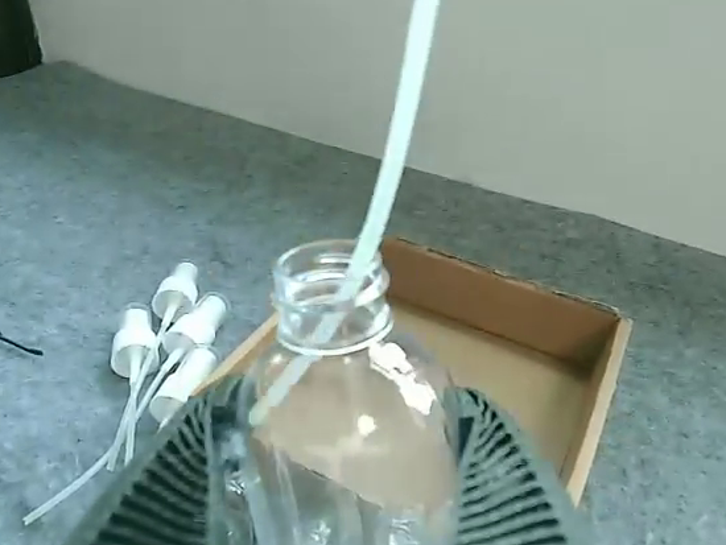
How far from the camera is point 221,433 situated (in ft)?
0.346

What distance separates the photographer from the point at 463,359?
320mm

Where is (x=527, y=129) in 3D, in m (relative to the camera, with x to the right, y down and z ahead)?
(0.121, -0.105, 0.440)

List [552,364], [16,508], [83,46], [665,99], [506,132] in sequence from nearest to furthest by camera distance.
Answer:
[16,508] < [552,364] < [665,99] < [506,132] < [83,46]

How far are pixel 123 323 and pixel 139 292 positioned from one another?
45 mm

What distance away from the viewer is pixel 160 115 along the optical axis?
1.865ft

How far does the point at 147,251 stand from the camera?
39.3cm

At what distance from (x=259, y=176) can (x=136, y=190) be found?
3.68 inches

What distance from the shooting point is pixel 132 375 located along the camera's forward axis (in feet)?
0.961

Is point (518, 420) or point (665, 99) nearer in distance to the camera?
point (518, 420)

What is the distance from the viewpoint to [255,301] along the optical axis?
355mm

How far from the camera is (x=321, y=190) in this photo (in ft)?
1.528

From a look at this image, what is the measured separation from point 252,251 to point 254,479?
0.302 meters

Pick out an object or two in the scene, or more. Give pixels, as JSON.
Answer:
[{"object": "clear bottle", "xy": [329, 294]}, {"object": "cardboard box", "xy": [597, 360]}]

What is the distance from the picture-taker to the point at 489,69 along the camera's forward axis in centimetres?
43.3

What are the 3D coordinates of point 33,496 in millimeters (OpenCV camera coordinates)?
(-137, 94, 248)

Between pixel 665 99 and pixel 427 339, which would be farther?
pixel 665 99

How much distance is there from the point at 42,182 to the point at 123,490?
0.440 m
